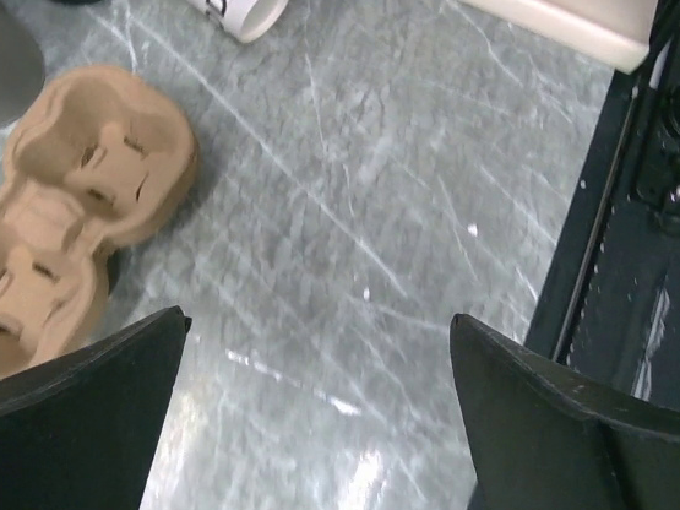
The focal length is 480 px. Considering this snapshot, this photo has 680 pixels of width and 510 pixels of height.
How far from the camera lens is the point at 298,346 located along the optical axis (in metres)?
0.364

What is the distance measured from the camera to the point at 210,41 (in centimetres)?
41.0

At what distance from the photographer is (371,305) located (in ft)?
1.242

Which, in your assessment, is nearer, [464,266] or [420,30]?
[464,266]

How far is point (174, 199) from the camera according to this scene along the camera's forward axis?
1.060 feet

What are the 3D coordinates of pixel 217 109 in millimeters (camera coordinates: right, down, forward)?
(-101, -120, 397)

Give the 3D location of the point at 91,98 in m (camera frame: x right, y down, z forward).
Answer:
(-0.169, -0.106, 0.324)

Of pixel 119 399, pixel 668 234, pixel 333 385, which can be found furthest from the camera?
pixel 668 234

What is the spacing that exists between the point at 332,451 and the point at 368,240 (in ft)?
0.538

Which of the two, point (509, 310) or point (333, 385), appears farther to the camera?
point (509, 310)

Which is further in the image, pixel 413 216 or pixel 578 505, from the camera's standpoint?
pixel 413 216

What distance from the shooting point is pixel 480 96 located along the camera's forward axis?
1.423 ft

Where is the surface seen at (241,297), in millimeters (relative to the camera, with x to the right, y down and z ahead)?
(-75, 33, 367)

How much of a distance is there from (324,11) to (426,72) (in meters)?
0.107

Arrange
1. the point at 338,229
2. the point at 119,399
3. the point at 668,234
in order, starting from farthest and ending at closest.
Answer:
1. the point at 668,234
2. the point at 338,229
3. the point at 119,399

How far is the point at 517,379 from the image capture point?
0.310 feet

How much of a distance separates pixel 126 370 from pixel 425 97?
379 mm

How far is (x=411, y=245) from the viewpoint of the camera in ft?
1.293

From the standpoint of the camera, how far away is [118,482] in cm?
10.5

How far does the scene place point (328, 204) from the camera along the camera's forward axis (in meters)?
0.392

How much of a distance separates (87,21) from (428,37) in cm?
29.5

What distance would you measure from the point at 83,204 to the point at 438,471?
0.314 metres

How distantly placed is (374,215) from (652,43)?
315mm
